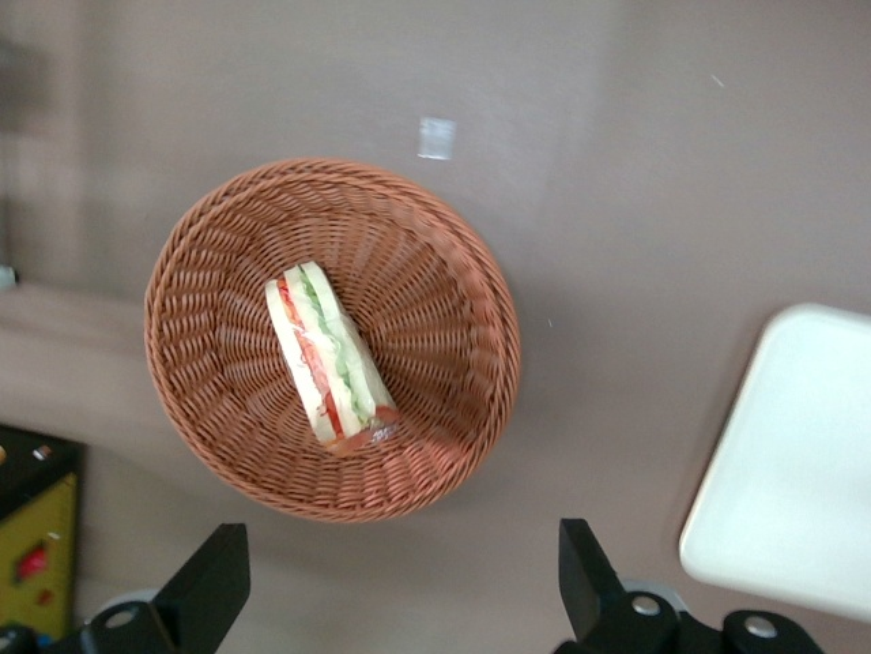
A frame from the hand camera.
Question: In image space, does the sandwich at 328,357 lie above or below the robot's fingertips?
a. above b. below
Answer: a

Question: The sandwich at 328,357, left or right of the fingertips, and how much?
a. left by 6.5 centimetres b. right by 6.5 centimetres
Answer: a

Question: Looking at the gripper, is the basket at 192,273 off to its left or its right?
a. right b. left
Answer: b

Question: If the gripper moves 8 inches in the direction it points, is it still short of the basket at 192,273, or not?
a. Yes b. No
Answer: a

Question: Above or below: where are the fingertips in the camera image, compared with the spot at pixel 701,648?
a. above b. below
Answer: a

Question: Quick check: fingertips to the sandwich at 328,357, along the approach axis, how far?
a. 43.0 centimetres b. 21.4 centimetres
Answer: b

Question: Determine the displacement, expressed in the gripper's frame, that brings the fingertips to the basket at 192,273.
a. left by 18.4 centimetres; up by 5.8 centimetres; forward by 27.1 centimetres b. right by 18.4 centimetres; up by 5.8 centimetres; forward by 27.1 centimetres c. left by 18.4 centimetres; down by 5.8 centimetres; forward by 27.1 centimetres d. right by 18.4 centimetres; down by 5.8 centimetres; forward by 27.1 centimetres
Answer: a

